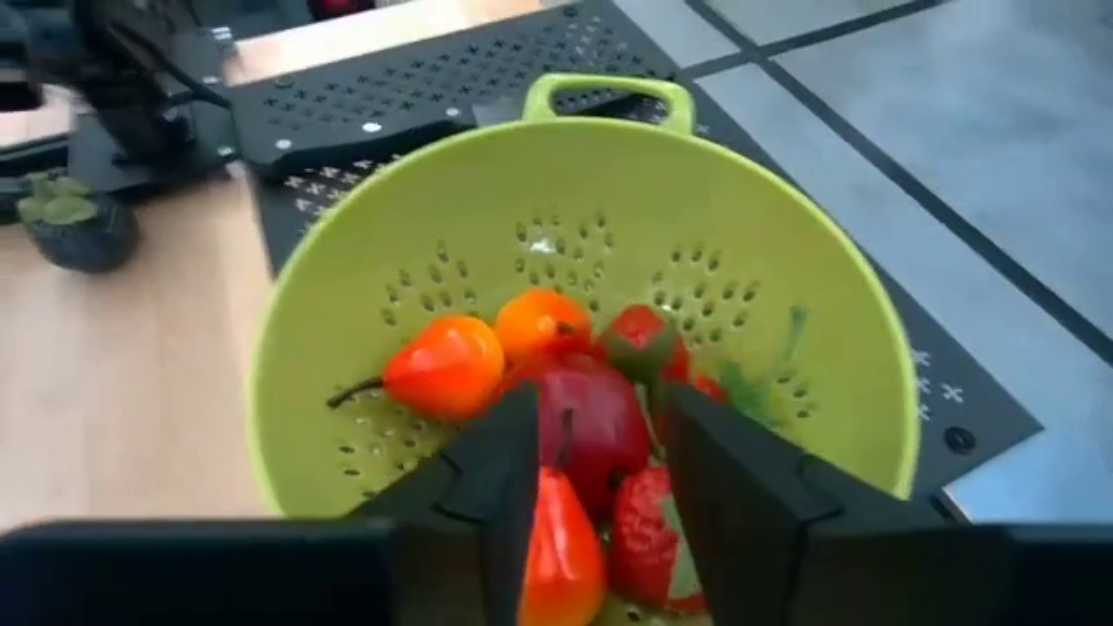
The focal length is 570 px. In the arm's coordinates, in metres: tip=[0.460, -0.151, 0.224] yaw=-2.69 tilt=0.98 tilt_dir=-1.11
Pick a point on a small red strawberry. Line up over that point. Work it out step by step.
Small red strawberry: at (651, 566)
Going straight down, the gripper lands at: (599, 466)
Gap right in the image ≈ 0.010 m
Gap up in the image ≈ -0.023 m
Image right, in the arm's axes = (cos(yaw), sin(yaw)) = (cos(-2.69), sin(-2.69)) = (-0.900, -0.436)
Image up, in the arm's axes = (-sin(yaw), cos(yaw)) = (0.436, -0.900)
Move = gap right × image right + gap up × image up = 0.010 × (-0.900, -0.436) + (-0.023) × (0.436, -0.900) = (-0.019, 0.016) m
New position = tip + move = (0.460, -0.151) + (-0.019, 0.016) = (0.441, -0.135) m
Length of the move = √((-0.019)² + 0.016²) = 0.025 m
Lined up before moving (within 0.02 m)? 0.025 ≥ 0.02, so no
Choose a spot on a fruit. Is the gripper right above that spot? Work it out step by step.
Fruit: at (442, 374)
Going straight down, the gripper lands at: (599, 466)
Gap right in the image ≈ -0.042 m
Gap up in the image ≈ 0.030 m
Image right, in the arm's axes = (cos(yaw), sin(yaw)) = (cos(-2.69), sin(-2.69)) = (-0.900, -0.436)
Image up, in the arm's axes = (-sin(yaw), cos(yaw)) = (0.436, -0.900)
Move = gap right × image right + gap up × image up = -0.042 × (-0.900, -0.436) + 0.030 × (0.436, -0.900) = (0.051, -0.009) m
New position = tip + move = (0.460, -0.151) + (0.051, -0.009) = (0.511, -0.160) m
Length of the move = √(0.051² + (-0.009)²) = 0.052 m
Lined up (within 0.02 m)? 0.052 ≥ 0.02, so no
